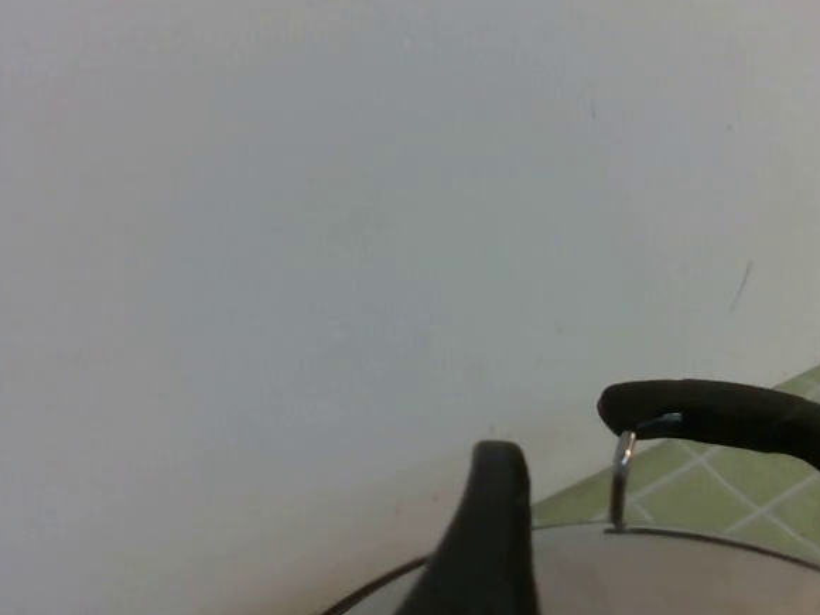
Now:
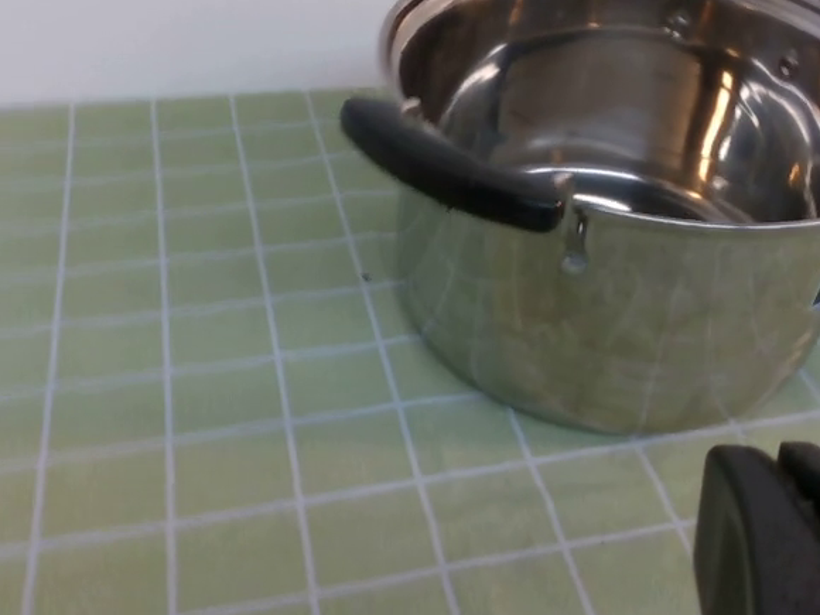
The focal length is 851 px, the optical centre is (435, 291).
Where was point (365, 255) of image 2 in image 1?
out of view
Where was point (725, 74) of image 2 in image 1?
out of view
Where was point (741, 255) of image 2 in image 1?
out of view
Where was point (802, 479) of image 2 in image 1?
on the gripper
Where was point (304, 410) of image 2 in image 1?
out of view
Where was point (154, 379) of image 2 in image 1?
out of view
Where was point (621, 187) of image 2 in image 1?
out of view
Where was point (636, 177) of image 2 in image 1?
out of view
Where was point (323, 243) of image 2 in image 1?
out of view
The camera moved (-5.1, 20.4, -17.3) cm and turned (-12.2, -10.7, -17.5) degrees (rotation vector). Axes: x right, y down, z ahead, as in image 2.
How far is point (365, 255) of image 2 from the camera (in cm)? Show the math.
Same point in image 1: out of view, so can't triangulate
Depth by eye ≈ 49.2 cm
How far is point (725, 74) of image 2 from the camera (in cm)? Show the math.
Same point in image 1: out of view, so can't triangulate
Depth by eye ≈ 47.3 cm
